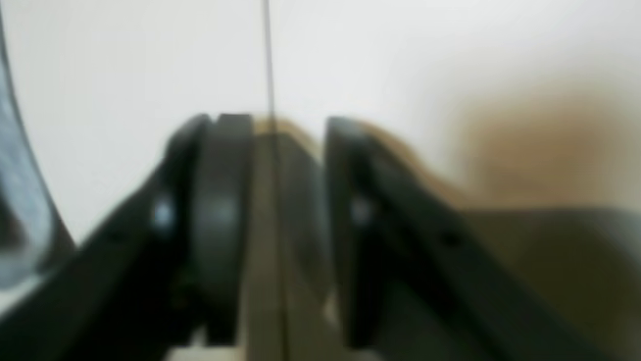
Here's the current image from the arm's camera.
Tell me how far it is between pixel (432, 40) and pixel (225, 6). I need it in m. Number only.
0.05

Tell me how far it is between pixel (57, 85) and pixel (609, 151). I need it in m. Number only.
0.13

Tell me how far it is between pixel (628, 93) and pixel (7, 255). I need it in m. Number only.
0.16

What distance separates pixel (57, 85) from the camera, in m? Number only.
0.14

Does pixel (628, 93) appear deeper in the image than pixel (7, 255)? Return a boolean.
false

